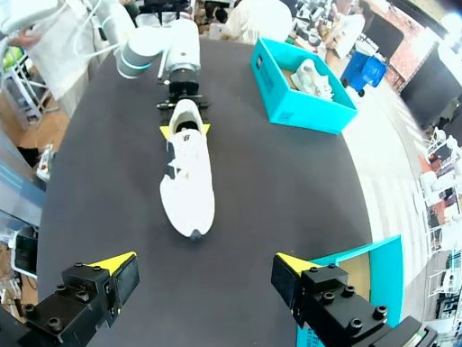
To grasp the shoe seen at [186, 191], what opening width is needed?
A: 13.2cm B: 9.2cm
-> B: 9.2cm
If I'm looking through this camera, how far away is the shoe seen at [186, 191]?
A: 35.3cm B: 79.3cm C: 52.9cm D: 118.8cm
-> A: 35.3cm
